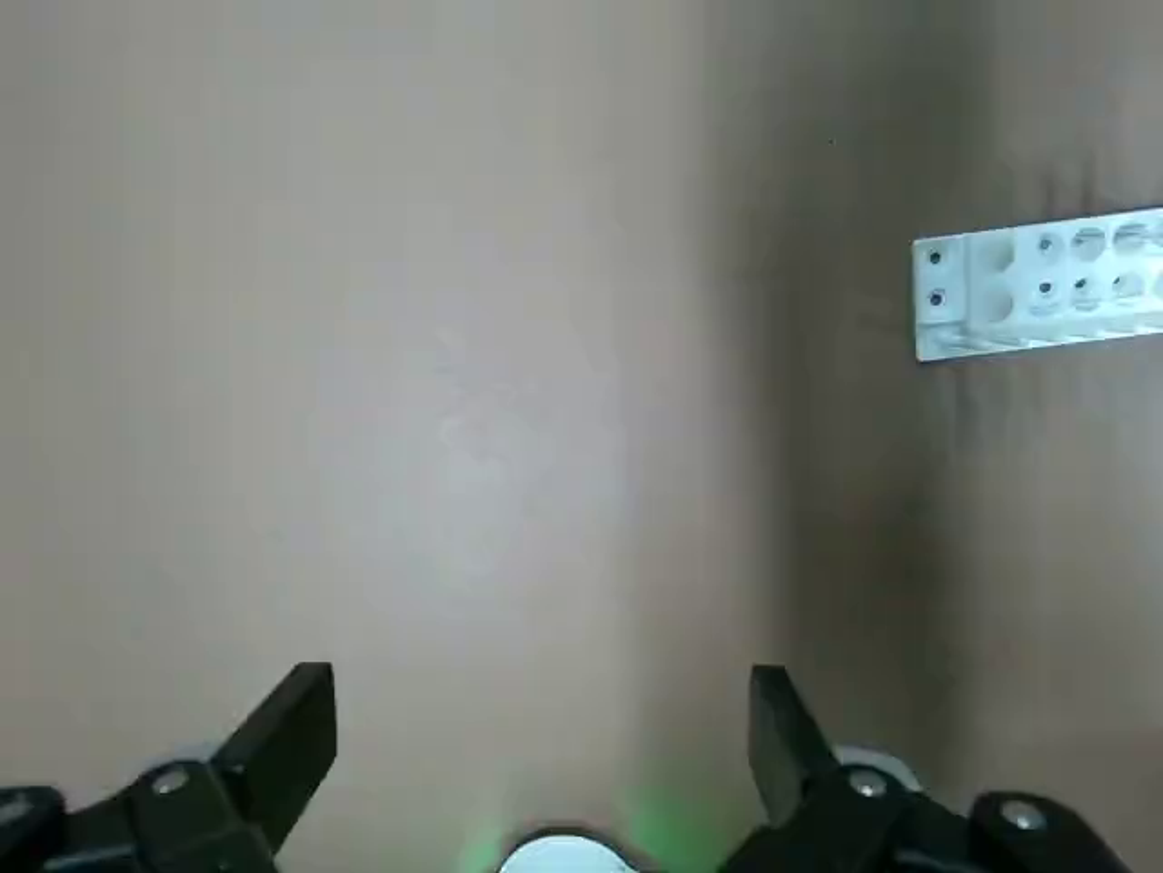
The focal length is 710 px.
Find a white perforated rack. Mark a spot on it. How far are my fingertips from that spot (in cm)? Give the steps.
Where the fingertips would meet: pixel (547, 675), depth ≈ 15.6 cm
White perforated rack: pixel (1056, 282), depth ≈ 52.5 cm
Ahead = object depth − fingertip depth = 52.5 − 15.6 = 36.9 cm
Right of the fingertips ≈ 36.3 cm
Down from the fingertips ≈ -17.3 cm
Straight-line distance = √(ahead² + right² + down²) = √(36.9² + 36.3² + (-17.3)²) = 54.6 cm
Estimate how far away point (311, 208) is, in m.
0.584
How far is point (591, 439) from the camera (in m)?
0.619
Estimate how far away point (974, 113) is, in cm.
55.2
